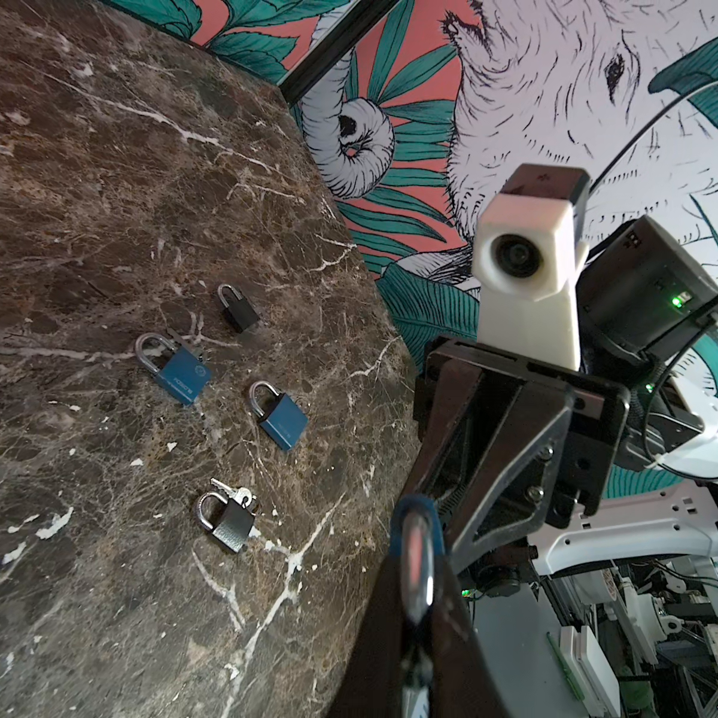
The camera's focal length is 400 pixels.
Straight-line range from the fingertips to the big blue padlock at pixel (182, 375): 31.8 cm.
With the gripper as reference, the dark grey padlock at pixel (230, 529) sits to the left.
Projected onto the approach axis, the distance from the fingertips to the dark grey padlock at pixel (230, 529) comes to 17.2 cm.
The gap between the jaw tips and the small black padlock at pixel (239, 312) is about 39.3 cm.
